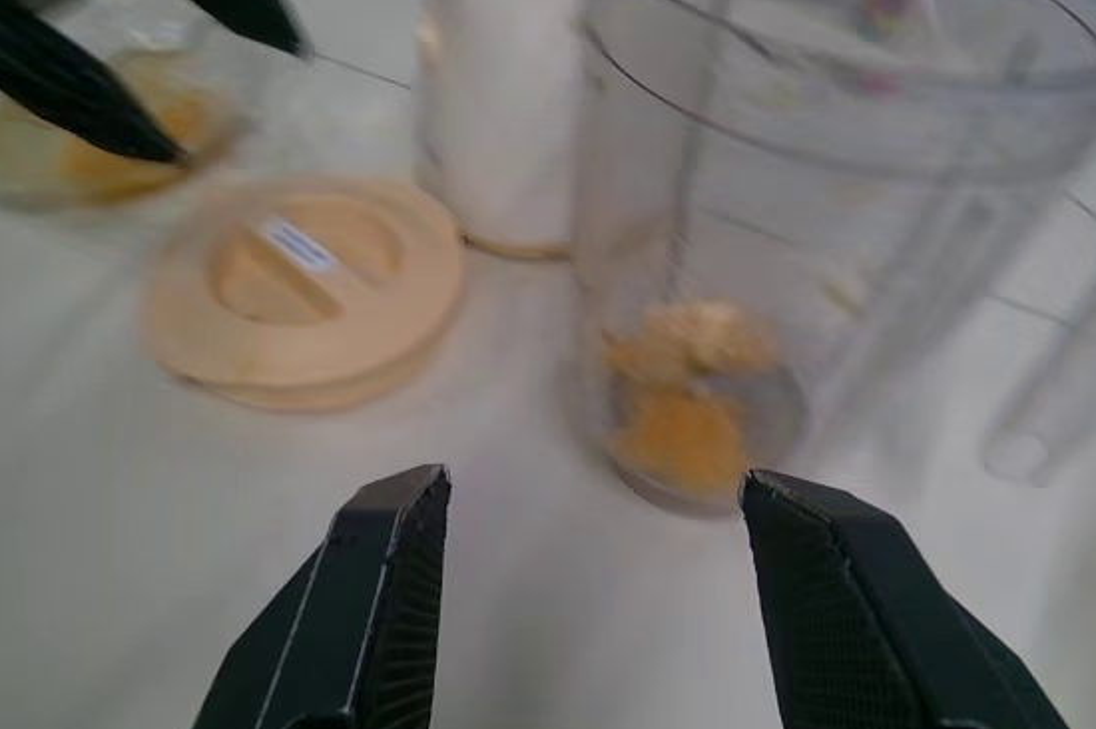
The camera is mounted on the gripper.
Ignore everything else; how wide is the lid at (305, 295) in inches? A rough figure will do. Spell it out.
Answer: five inches
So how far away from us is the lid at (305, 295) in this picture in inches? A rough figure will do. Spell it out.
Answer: thirteen inches
